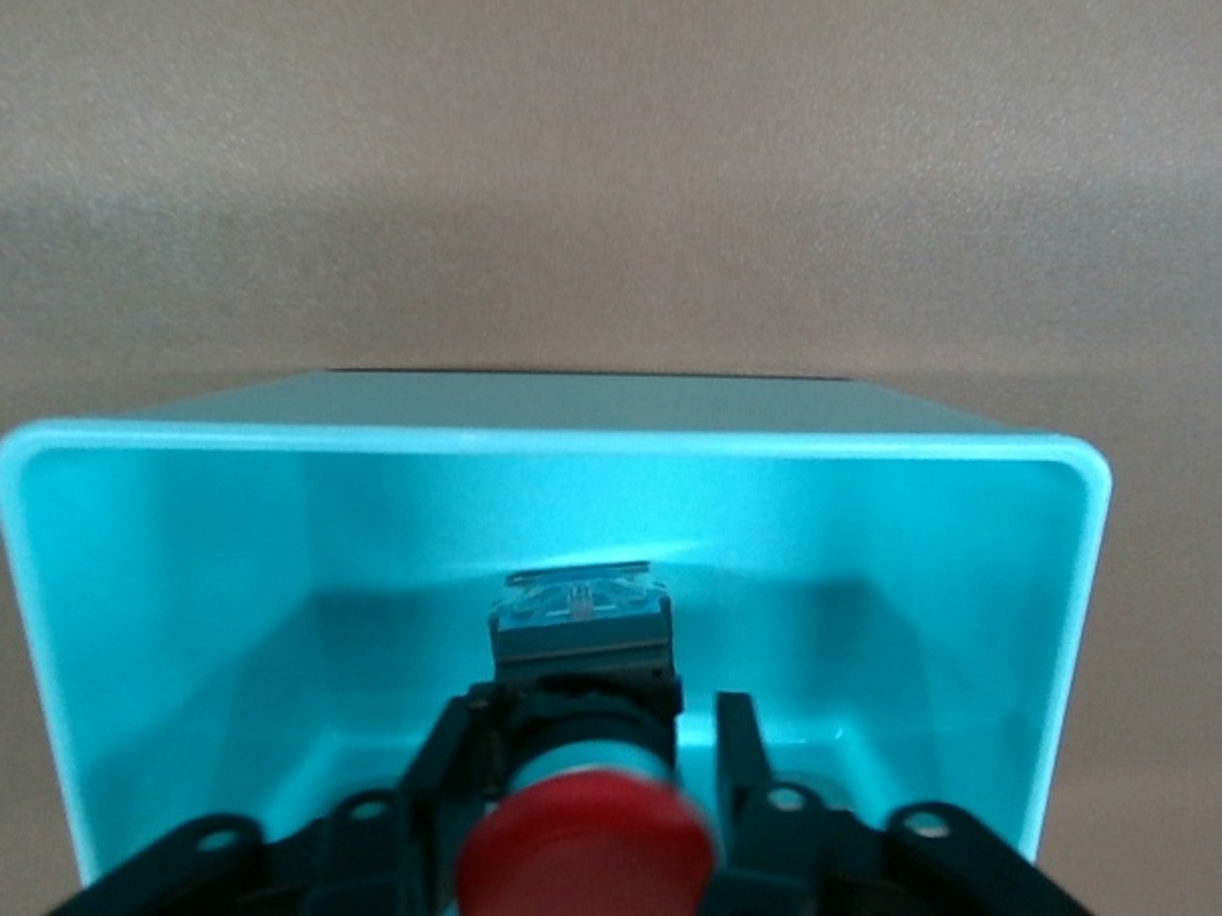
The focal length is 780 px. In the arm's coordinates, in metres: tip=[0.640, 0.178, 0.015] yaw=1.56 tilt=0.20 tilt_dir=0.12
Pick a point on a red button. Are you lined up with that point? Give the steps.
Red button: pixel (586, 858)
Spot straight below the gripper: (604, 673)
Gap right in the picture ≈ 0.001 m
Gap up in the picture ≈ 0.027 m (as if seen from straight overhead; perspective puts the point's pixel below the landing spot)
Picture right, in the arm's axes = (cos(yaw), sin(yaw)) = (cos(1.56), sin(1.56)) = (0.011, 1.000)
Picture up, in the arm's axes = (-sin(yaw), cos(yaw)) = (-1.000, 0.011)
Move = gap right × picture right + gap up × picture up = 0.001 × (0.011, 1.000) + 0.027 × (-1.000, 0.011) = (-0.027, 0.001) m
New position = tip + move = (0.640, 0.178) + (-0.027, 0.001) = (0.613, 0.179) m
Distance to move = √((-0.027)² + 0.001²) = 0.027 m
Lined up (within 0.02 m)? 0.027 ≥ 0.02, so no
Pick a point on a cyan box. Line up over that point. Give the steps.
Cyan box: pixel (546, 439)
Spot straight below the gripper: (604, 673)
Gap right in the picture ≈ -0.003 m
Gap up in the picture ≈ 0.078 m
Picture right, in the arm's axes = (cos(yaw), sin(yaw)) = (cos(1.56), sin(1.56)) = (0.011, 1.000)
Picture up, in the arm's axes = (-sin(yaw), cos(yaw)) = (-1.000, 0.011)
Move = gap right × picture right + gap up × picture up = -0.003 × (0.011, 1.000) + 0.078 × (-1.000, 0.011) = (-0.078, -0.002) m
New position = tip + move = (0.640, 0.178) + (-0.078, -0.002) = (0.562, 0.176) m
Distance to move = √((-0.078)² + (-0.002)²) = 0.078 m
Lined up before the move (within 0.02 m)? 0.078 ≥ 0.02, so no
